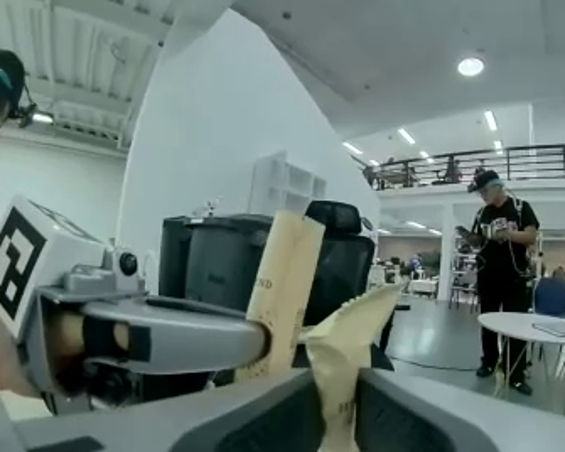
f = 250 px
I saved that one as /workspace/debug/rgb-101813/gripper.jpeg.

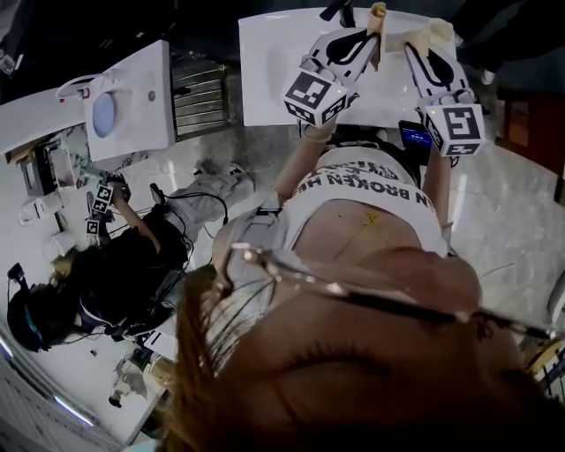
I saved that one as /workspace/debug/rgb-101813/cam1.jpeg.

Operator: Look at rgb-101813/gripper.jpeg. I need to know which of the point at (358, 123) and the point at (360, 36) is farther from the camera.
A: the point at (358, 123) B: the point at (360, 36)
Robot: A
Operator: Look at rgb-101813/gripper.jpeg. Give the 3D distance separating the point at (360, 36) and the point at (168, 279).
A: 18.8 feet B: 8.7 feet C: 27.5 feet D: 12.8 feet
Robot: A
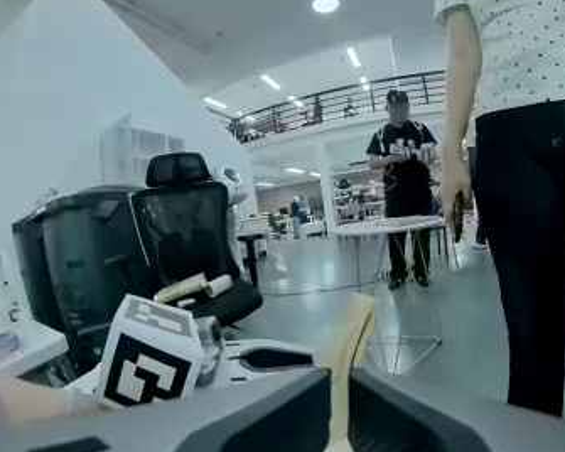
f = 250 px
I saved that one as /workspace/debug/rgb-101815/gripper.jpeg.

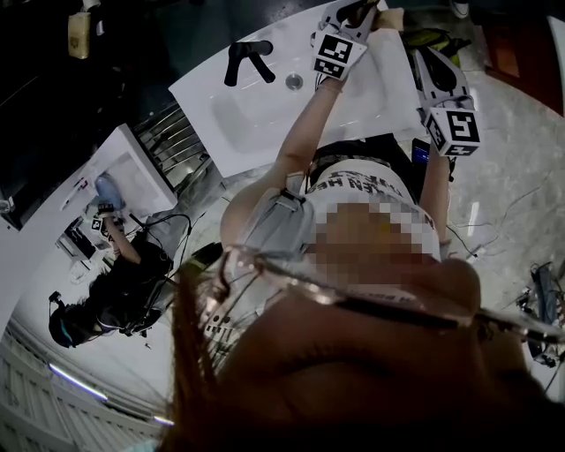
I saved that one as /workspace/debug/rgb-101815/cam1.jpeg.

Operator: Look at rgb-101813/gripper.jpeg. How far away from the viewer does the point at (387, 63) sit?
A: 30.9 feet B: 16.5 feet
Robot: B
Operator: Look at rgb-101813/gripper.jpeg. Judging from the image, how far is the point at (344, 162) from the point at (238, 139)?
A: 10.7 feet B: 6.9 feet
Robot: B
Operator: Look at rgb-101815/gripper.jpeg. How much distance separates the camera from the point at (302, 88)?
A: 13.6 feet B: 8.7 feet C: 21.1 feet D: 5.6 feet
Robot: C
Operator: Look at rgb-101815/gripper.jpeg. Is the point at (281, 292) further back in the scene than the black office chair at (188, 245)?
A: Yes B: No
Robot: A
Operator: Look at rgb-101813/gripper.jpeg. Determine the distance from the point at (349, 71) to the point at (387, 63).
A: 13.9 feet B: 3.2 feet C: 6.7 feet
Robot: B
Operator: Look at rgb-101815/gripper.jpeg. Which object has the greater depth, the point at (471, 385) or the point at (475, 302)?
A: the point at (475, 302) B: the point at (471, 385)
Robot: A
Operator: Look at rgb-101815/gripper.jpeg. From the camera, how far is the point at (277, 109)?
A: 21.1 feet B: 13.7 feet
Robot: A
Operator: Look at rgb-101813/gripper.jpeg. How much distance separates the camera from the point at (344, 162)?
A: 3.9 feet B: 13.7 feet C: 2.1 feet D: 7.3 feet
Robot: B
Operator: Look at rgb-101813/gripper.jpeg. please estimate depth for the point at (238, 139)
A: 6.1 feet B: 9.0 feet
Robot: B
